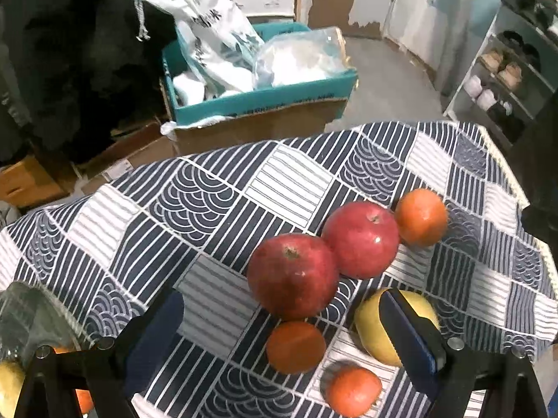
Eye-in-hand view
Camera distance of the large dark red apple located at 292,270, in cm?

17.4 cm

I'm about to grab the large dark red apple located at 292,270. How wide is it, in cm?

6.6 cm

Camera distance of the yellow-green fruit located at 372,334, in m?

0.177 m

